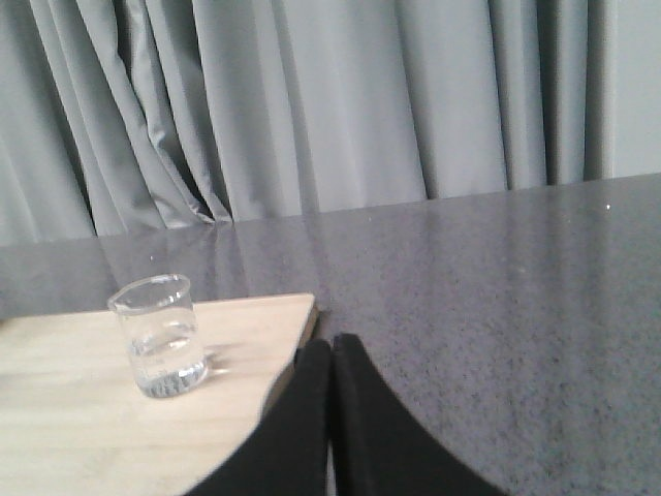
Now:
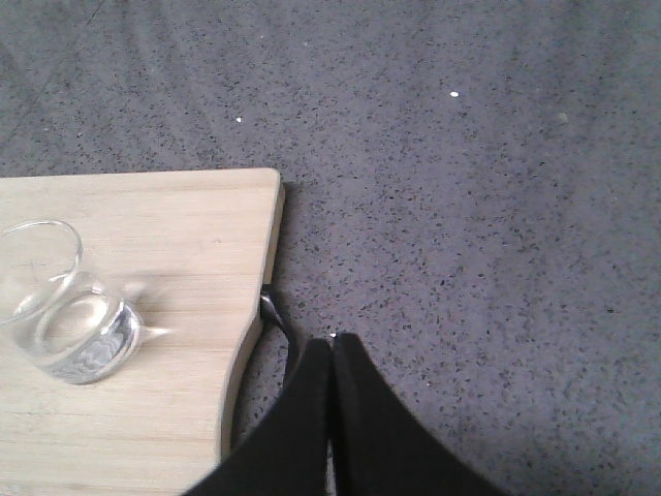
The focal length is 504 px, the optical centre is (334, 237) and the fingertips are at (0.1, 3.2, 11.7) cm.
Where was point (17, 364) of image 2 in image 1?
[120, 391]
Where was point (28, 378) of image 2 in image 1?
[125, 399]
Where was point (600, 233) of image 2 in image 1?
[548, 323]
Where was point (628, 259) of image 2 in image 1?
[569, 335]
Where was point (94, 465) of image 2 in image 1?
[167, 434]
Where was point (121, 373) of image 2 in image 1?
[190, 393]
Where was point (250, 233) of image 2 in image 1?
[291, 323]
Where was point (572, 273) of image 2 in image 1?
[528, 343]
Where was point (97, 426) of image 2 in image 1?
[171, 417]
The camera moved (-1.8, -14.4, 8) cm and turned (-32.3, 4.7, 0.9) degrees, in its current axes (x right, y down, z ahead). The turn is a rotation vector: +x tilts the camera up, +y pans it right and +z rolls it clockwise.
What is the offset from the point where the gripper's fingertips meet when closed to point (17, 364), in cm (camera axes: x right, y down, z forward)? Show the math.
Same point in image 1: (120, 391)
Lens distortion: small
With the camera's turn undone = (120, 391) rotated by (32.3, -4.7, -0.9) degrees = (71, 103)
Shift in y = 103 - 364 = -261 px
Pixels from centre = 103 - 237 = -134 px
Depth = (focal length * move down - pixels from centre * move ahead) / shift = (504 * (-14.4) - (-134) * 8) / (-261) = (-7257.6 - (-1072)) / (-261) = -6185.6 / (-261) = 23.7 cm
Right of the camera ≈ -14.7 cm
Down from the camera ≈ 5.9 cm
From the fingertips = (right, down, depth) - fingertips = (-14.7, 5.9, 23.7) - (0.1, 3.2, 11.7) = (-14.8, 2.7, 12.0) cm
Is that point where the fingertips would close? no
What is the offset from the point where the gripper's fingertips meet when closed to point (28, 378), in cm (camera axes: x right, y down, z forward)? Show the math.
Same point in image 1: (125, 399)
Lens distortion: small
With the camera's turn undone = (125, 399) rotated by (32.3, -4.7, -0.9) degrees = (79, 111)
Shift in y = 111 - 378 = -267 px
Pixels from centre = 111 - 237 = -126 px
Depth = (focal length * move down - pixels from centre * move ahead) / shift = (504 * (-14.4) - (-126) * 8) / (-267) = (-7257.6 - (-1008)) / (-267) = -6249.6 / (-267) = 23.4 cm
Right of the camera ≈ -14.0 cm
Down from the camera ≈ 6.5 cm
From the fingertips = (right, down, depth) - fingertips = (-14.0, 6.5, 23.4) - (0.1, 3.2, 11.7) = (-14.1, 3.3, 11.7) cm
Is that point where the fingertips would close? no
